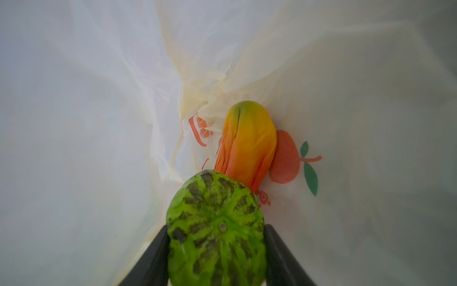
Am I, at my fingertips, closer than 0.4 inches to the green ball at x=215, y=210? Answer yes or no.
No.
